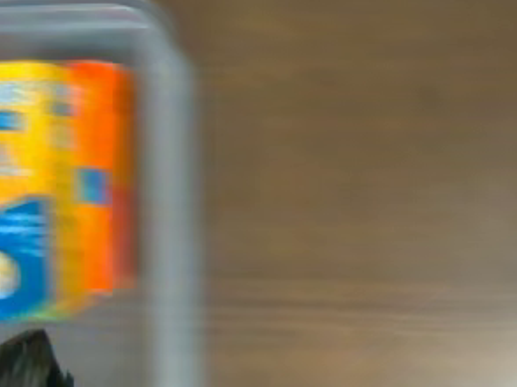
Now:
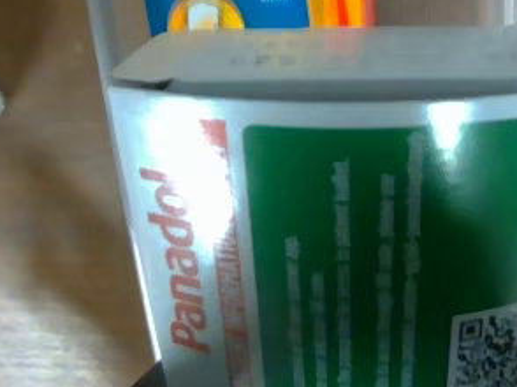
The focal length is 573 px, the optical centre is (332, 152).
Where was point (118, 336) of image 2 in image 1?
out of view
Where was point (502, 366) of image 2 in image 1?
moved
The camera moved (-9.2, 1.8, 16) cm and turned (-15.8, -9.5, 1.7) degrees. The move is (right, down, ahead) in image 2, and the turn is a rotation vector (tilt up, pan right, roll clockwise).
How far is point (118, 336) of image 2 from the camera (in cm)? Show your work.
Same point in image 1: out of view, so can't triangulate
Estimated depth ≈ 33.6 cm
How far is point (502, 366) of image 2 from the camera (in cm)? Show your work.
Same point in image 1: it moved, so can't triangulate
Estimated depth ≈ 6.6 cm
